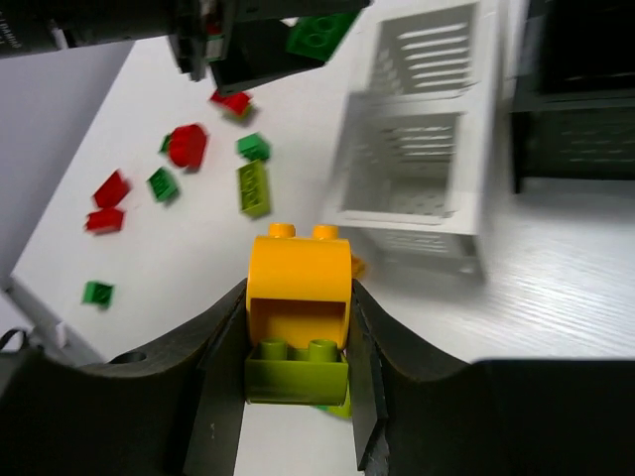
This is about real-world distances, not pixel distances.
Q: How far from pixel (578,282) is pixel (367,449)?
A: Roughly 30.4 centimeters
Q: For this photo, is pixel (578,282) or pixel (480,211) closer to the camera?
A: Pixel (480,211)
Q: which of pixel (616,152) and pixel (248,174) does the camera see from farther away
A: Pixel (248,174)
